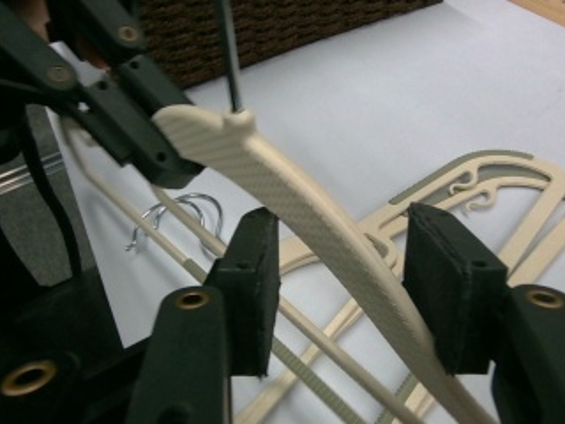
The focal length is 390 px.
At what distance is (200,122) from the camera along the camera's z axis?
0.363 feet

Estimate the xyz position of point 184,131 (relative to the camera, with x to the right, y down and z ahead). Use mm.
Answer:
(-30, -24, 119)

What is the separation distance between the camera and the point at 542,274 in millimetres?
223

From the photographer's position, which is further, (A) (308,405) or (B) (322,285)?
(B) (322,285)

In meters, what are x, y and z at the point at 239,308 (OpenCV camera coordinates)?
(-0.008, 0.018, 0.074)

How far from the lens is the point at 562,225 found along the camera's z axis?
9.39 inches

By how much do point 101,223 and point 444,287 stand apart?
260 mm

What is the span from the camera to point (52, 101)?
12.0 centimetres

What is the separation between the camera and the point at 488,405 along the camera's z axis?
0.604 ft

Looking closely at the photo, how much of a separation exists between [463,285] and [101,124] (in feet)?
0.375

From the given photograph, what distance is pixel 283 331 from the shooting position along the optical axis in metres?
0.219

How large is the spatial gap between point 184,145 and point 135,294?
0.153 metres

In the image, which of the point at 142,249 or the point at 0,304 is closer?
the point at 142,249

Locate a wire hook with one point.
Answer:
(219, 219)

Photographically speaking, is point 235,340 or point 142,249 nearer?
point 235,340

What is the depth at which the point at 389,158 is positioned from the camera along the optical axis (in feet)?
0.959

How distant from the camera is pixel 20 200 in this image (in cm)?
122.6

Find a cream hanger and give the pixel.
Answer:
(306, 219)
